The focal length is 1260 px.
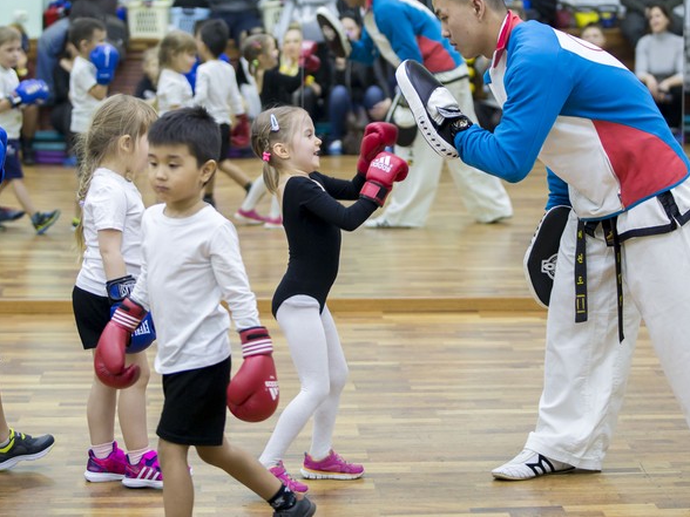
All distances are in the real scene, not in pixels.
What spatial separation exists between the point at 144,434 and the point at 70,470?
268 millimetres

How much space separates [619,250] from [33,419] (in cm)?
196

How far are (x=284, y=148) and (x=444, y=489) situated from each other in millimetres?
1041

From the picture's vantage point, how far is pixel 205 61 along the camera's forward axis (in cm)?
741

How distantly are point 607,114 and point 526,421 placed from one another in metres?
1.21

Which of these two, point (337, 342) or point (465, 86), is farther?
point (465, 86)

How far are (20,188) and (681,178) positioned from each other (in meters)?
4.88

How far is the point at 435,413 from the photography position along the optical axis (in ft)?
13.8

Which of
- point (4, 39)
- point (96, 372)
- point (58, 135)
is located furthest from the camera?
point (58, 135)

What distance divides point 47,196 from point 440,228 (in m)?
2.87

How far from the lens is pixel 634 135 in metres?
3.37

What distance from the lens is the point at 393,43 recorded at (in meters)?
7.02

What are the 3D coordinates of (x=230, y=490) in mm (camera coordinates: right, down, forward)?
(-318, 646, 3544)

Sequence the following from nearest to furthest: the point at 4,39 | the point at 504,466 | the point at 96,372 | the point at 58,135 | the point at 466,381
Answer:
the point at 96,372 < the point at 504,466 < the point at 466,381 < the point at 4,39 < the point at 58,135

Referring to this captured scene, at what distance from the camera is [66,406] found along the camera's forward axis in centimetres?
428

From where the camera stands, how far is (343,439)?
3952 mm

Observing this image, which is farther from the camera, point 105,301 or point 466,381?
point 466,381

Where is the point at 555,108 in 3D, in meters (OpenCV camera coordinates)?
(0.55, -0.39, 3.27)

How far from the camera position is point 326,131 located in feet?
29.6

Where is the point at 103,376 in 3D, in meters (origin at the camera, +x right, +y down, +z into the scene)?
(-0.57, 0.28, 3.02)

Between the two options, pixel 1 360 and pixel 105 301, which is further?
pixel 1 360

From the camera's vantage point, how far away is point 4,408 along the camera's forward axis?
424 cm

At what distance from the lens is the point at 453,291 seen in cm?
582
